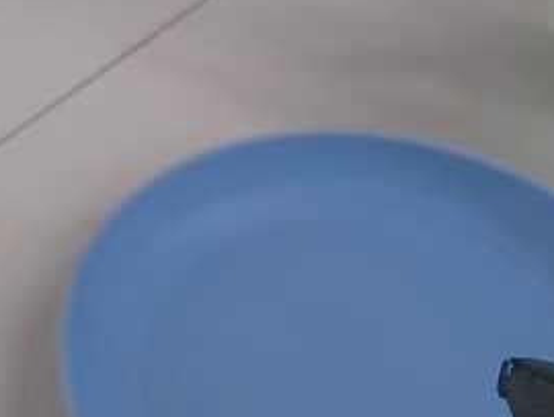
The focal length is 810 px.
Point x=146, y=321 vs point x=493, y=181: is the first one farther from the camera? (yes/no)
No
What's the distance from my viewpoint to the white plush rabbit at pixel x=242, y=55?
This image doesn't seem to have a white plush rabbit in it.
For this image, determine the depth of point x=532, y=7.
Its depth is about 46.0 cm.
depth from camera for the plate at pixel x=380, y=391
24.5 cm from the camera.
